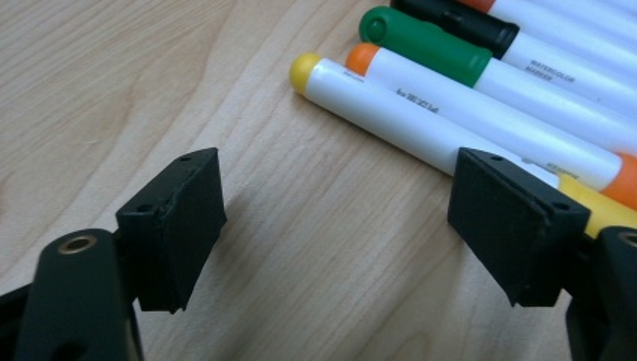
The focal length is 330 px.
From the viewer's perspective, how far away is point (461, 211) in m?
0.090

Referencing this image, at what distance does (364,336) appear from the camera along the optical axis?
9.1cm

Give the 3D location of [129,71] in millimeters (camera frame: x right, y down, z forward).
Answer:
(-72, -42, 123)

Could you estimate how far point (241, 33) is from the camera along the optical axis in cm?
13.3

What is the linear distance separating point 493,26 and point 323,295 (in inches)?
4.33

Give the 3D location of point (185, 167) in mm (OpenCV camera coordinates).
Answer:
(-33, -3, 80)

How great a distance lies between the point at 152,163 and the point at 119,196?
0.58 inches

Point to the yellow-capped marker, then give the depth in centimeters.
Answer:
(391, 113), 10.6 centimeters

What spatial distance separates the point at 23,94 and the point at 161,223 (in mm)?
105

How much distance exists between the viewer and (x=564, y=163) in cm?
9.8

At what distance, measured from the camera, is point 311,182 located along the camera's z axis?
0.358ft

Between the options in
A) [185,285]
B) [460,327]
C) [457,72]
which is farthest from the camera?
[457,72]

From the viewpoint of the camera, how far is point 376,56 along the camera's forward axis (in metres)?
0.113

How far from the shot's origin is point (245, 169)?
0.111 metres

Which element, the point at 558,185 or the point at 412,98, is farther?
the point at 412,98

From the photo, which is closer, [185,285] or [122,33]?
[185,285]

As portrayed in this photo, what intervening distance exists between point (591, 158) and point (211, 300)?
120 mm

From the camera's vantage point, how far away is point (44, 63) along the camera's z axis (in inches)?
4.87
